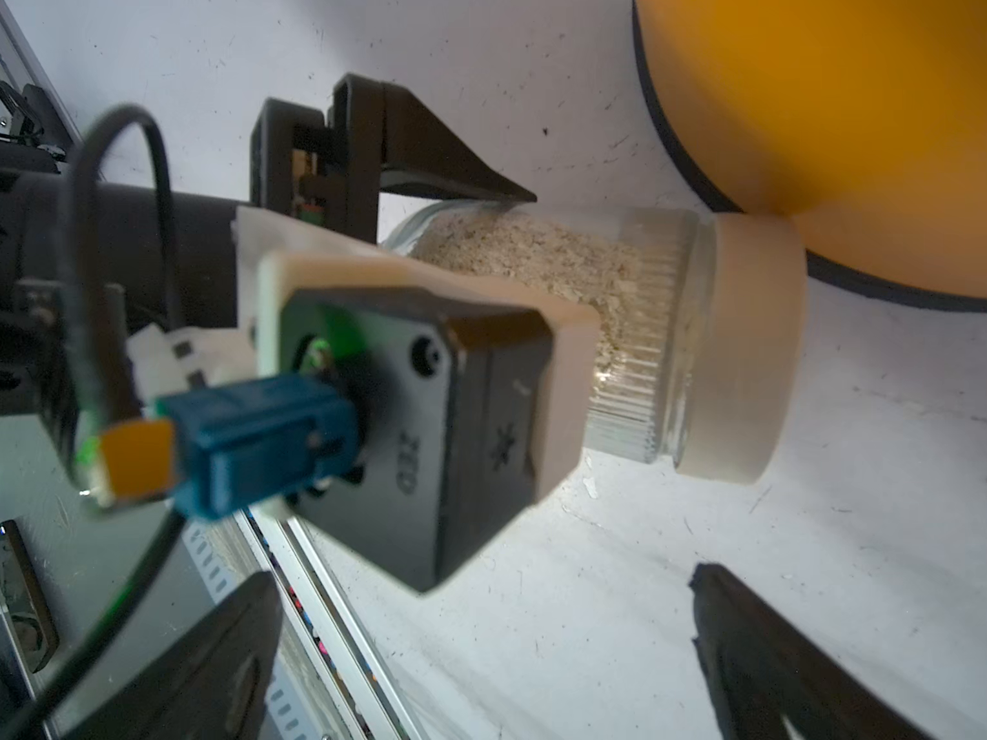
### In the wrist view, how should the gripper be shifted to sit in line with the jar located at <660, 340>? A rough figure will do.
The gripper is lined up with the jar located at <660, 340> once it moves 48 mm to the right and 36 mm up.

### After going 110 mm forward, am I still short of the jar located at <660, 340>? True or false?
false

